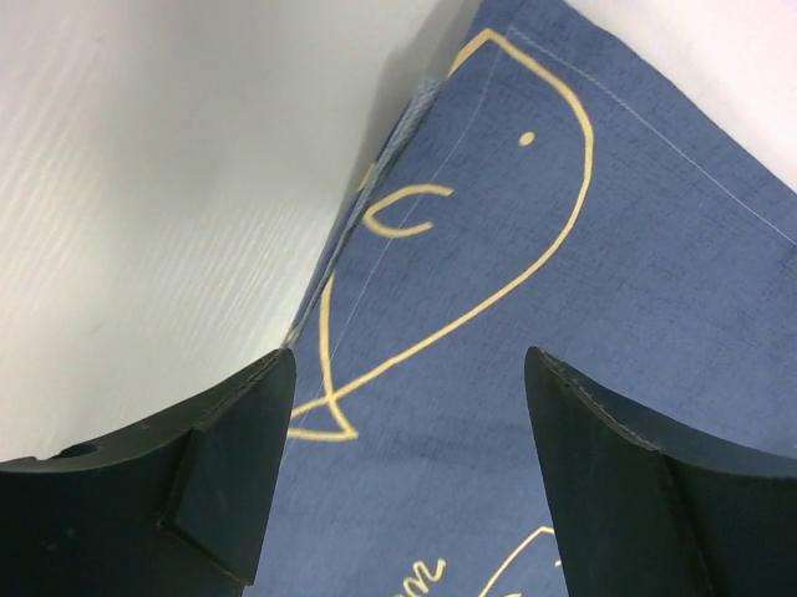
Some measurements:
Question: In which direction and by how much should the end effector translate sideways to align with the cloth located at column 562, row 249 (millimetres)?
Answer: The side-to-side move that centers the gripper on the cloth located at column 562, row 249 is 80 millimetres right.

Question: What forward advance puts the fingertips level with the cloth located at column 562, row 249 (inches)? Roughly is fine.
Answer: Looking down the gripper's axis, the fingertips are behind the cloth located at column 562, row 249 by 4 inches.

